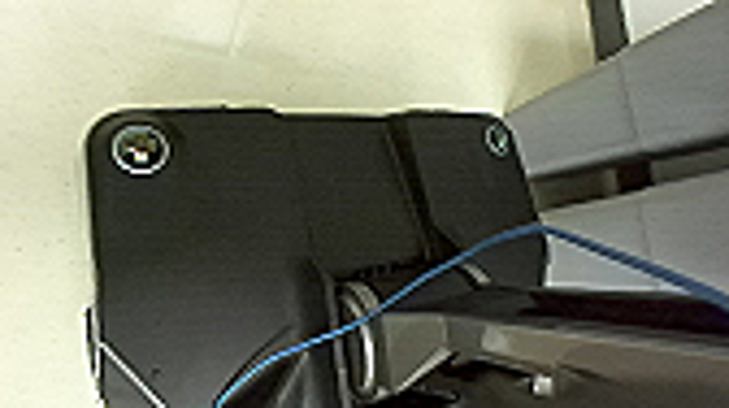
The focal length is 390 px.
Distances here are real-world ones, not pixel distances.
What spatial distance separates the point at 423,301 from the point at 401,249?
15.3cm

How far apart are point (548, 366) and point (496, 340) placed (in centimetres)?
4.9

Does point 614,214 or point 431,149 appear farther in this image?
point 614,214

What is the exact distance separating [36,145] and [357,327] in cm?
59.7

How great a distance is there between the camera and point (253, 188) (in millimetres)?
471

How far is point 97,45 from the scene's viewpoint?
68.4 centimetres

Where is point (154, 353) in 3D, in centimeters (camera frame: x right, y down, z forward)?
(-21.0, 14.9, 39.5)

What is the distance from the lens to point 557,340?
234 millimetres

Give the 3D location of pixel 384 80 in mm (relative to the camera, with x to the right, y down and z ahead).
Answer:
(48, -302, 958)

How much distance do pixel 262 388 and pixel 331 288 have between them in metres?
0.129

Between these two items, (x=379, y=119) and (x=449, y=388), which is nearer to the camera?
(x=449, y=388)

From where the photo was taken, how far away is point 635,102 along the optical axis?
800 millimetres

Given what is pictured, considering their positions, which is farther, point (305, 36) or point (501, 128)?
point (305, 36)

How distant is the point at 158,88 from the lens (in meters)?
0.719

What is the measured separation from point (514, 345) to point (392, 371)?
0.144 m

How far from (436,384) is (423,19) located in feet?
3.150

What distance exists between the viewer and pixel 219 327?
0.422 meters

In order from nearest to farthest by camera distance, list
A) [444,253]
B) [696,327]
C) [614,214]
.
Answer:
[696,327]
[444,253]
[614,214]

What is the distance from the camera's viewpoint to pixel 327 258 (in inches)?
20.02

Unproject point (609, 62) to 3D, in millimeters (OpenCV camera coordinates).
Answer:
(538, -311, 865)

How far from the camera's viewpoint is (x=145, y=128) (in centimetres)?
42.9

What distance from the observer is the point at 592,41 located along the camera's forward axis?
139.4cm

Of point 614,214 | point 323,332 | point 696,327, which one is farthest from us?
point 614,214
